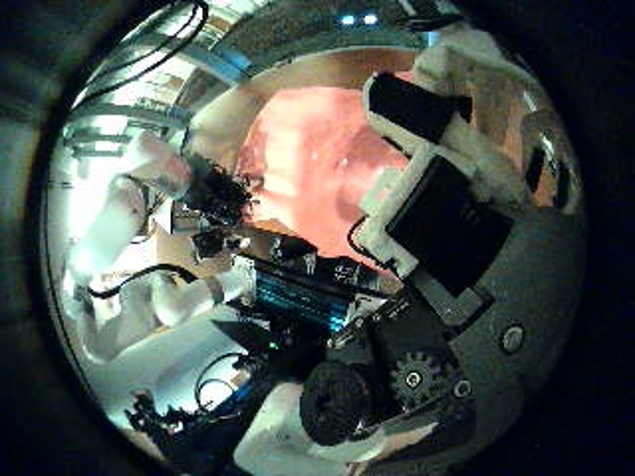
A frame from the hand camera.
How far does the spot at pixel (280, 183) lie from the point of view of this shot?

about 14.5 in

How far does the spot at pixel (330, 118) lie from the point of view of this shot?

about 11.6 in

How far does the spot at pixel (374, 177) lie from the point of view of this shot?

about 10.8 in

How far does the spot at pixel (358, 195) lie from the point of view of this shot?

about 11.6 in

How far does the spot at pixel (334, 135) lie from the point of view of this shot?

about 11.8 in

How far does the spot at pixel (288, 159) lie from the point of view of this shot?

about 13.9 in

